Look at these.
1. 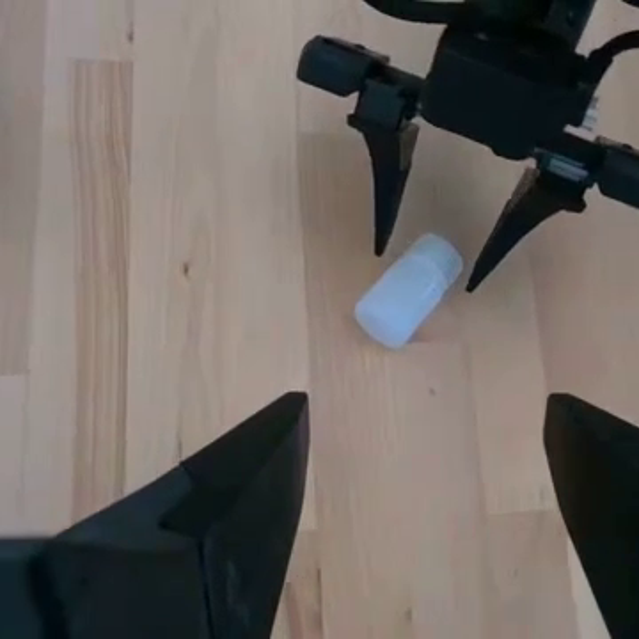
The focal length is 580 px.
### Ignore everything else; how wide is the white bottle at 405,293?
0.034 m

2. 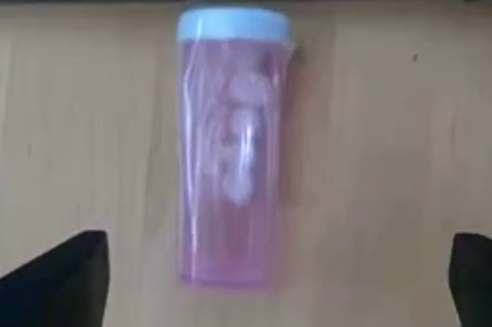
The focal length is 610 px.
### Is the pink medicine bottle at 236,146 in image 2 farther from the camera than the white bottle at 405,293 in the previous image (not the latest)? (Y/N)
N

